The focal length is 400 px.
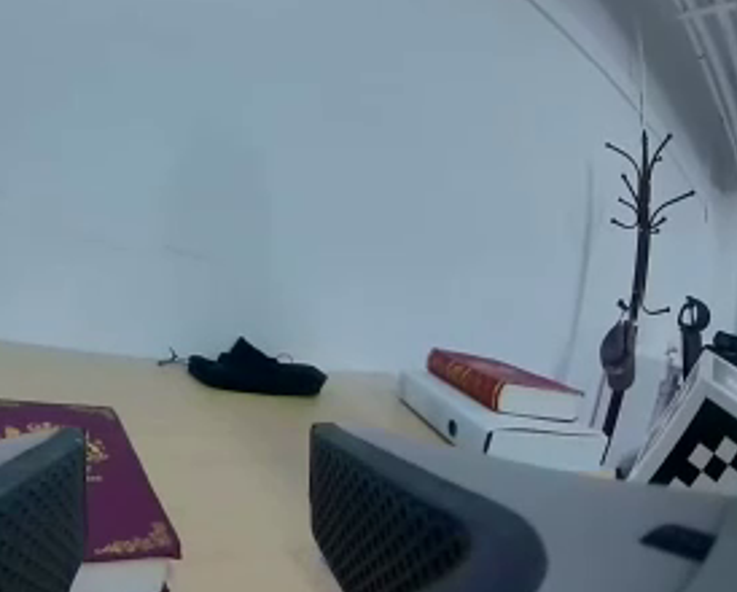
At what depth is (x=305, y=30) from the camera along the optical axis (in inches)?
31.18

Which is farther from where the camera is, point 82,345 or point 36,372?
point 82,345

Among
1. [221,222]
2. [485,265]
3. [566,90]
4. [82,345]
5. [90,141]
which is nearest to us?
[90,141]

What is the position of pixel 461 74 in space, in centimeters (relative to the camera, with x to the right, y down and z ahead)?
(30.4, -62.2, 113.9)

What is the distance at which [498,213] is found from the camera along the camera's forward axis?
1.311 m

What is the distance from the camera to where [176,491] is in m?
0.341

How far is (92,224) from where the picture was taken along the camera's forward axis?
1.892 feet

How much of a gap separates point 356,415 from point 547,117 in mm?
1328

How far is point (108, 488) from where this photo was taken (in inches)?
9.56

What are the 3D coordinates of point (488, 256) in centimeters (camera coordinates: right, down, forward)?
(36.2, -11.1, 129.9)

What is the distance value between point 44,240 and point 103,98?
28.3cm

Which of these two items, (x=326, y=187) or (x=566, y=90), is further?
(x=566, y=90)

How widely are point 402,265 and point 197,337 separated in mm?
541

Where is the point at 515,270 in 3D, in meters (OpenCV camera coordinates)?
(0.481, -0.075, 1.411)

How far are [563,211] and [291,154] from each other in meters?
1.200

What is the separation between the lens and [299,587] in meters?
0.279

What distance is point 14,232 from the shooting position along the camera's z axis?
489 mm

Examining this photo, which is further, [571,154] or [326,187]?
[571,154]

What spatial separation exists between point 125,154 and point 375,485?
71.8 centimetres

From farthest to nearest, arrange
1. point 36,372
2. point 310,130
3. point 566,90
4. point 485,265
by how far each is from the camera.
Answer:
point 566,90 > point 485,265 > point 310,130 > point 36,372

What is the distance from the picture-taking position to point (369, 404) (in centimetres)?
79.1

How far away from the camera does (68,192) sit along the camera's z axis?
53.9 centimetres

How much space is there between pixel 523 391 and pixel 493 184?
786mm
